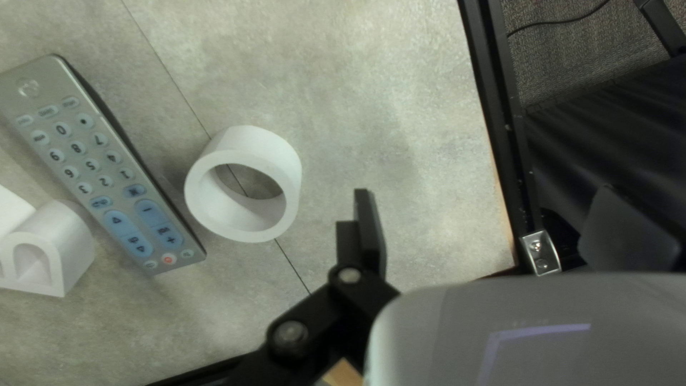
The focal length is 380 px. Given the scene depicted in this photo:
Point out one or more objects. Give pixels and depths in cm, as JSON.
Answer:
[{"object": "remote", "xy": [93, 165], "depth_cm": 22.6}]

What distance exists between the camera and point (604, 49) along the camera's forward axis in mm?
1053

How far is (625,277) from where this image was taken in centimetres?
8.7

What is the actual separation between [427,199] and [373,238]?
0.165 metres

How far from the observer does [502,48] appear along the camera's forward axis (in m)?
0.225

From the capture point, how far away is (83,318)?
323mm

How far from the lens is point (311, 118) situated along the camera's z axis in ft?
0.797

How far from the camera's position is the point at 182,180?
0.261 m

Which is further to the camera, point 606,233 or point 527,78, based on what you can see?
point 527,78

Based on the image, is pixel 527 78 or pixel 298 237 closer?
pixel 298 237

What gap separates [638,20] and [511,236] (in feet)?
3.602

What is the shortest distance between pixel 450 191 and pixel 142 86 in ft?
0.687

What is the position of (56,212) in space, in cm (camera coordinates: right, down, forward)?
(-18.9, 0.9, 25.6)

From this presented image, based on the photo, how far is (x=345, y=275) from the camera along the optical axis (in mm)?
111

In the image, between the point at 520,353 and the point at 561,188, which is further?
the point at 561,188

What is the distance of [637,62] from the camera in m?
1.071

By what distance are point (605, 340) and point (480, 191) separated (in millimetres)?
211

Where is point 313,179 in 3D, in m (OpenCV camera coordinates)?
(-0.019, -0.013, 0.264)
